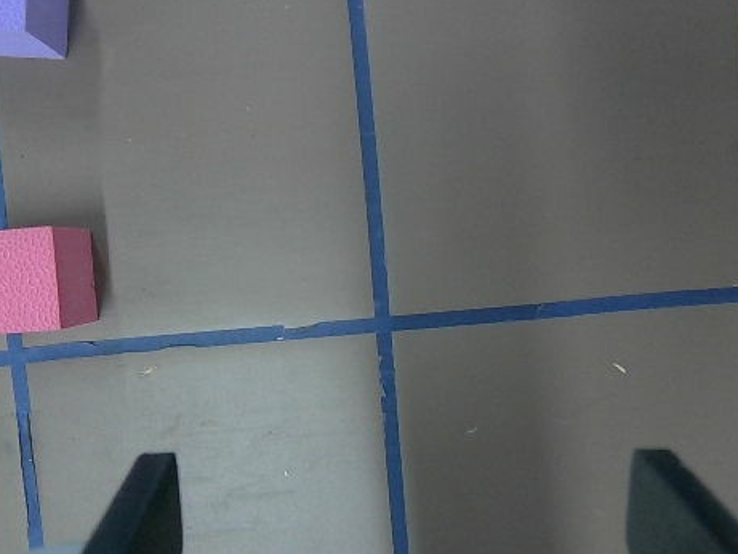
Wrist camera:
Point x=234, y=445 — depth? In metres, please.
Answer:
About 0.484 m
What's farther from the viewpoint: point x=652, y=532 or point x=159, y=353?
Answer:
Point x=159, y=353
Distance of point x=61, y=36 from the lens? In metres, please.
Answer:
About 0.457 m
